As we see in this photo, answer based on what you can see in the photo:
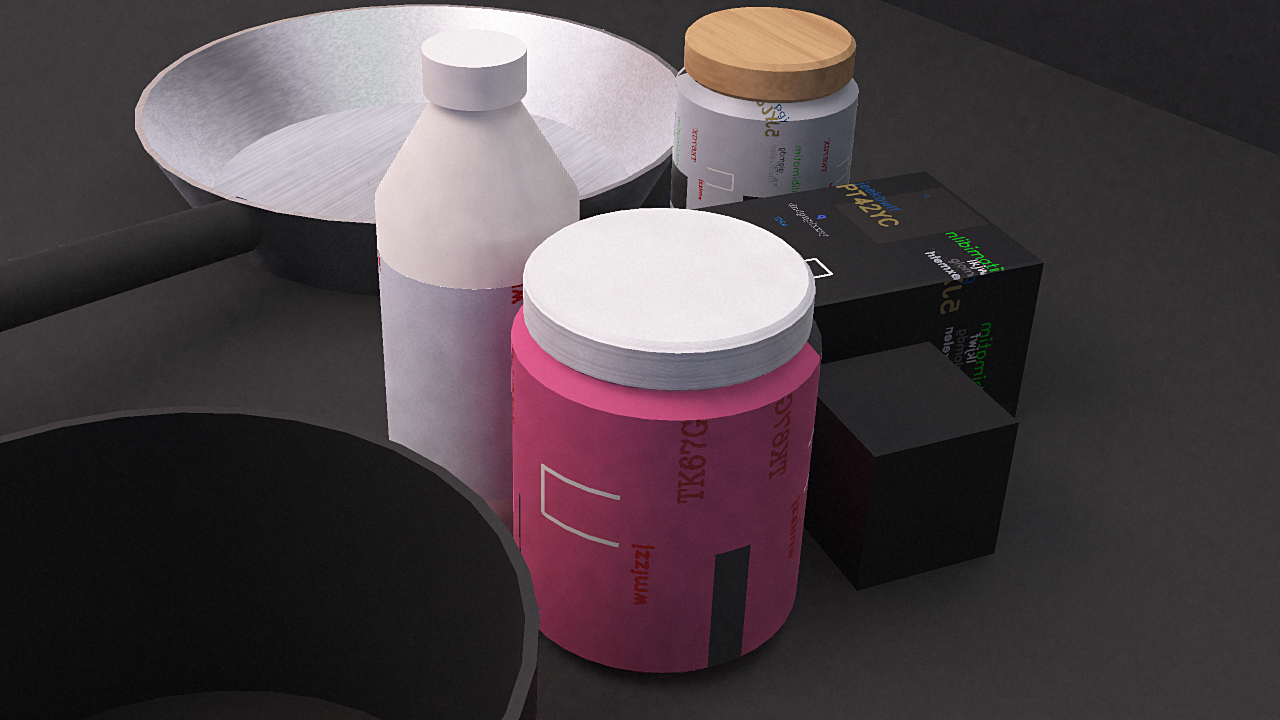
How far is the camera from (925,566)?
50.5 centimetres

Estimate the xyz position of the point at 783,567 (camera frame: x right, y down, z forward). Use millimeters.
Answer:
(41, 59, 459)

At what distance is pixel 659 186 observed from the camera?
737 millimetres

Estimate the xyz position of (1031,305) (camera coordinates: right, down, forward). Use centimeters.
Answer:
(13.5, -1.9, 55.6)

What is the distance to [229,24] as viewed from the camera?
35.24 inches

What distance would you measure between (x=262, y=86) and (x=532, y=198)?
13.58 inches

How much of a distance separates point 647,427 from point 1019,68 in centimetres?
53.8

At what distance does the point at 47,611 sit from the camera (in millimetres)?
414

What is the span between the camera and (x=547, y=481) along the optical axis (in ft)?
1.432

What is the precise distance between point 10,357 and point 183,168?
0.422 feet

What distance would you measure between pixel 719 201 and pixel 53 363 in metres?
0.254

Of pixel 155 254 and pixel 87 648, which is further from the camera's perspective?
pixel 155 254

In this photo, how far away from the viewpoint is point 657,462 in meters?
0.417

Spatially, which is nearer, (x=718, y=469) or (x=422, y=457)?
(x=422, y=457)

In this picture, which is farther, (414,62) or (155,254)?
(414,62)

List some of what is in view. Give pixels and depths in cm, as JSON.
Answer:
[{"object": "jar", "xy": [663, 435], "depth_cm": 41.2}, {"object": "cube", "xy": [905, 465], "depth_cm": 47.8}]

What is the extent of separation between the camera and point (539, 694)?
454 mm

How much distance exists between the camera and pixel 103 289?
55.2cm
